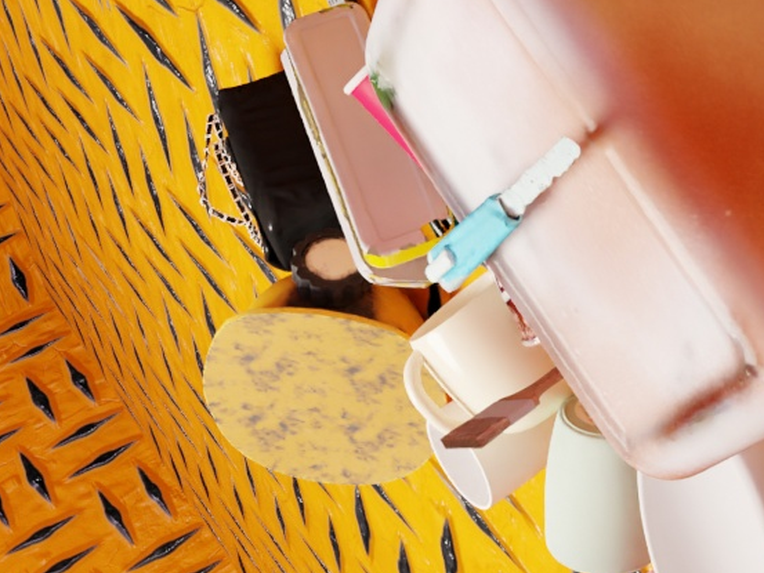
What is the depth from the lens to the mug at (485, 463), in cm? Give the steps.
Edge pixels: (428, 432), (557, 410)
Actual size across the view: about 9.9 cm
Apparent size = sqrt((557 - 428)^2 + (432 - 410)^2) = 131 px
Focal length: about 1270 px
Depth = focal length * actual size / apparent size = 1270 * 9.9 / 131 = 96.0 cm
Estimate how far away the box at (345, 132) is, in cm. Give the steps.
Edge pixels: (316, 11), (422, 288)
Actual size across the view: about 19.6 cm
Apparent size = sqrt((422 - 316)^2 + (288 - 11)^2) = 297 px
Depth = focal length * actual size / apparent size = 1270 * 19.6 / 297 = 83.8 cm
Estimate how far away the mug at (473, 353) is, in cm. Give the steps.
Edge pixels: (442, 430), (549, 356)
Actual size across the view: about 8.9 cm
Apparent size = sqrt((549 - 442)^2 + (430 - 356)^2) = 130 px
Depth = focal length * actual size / apparent size = 1270 * 8.9 / 130 = 86.9 cm
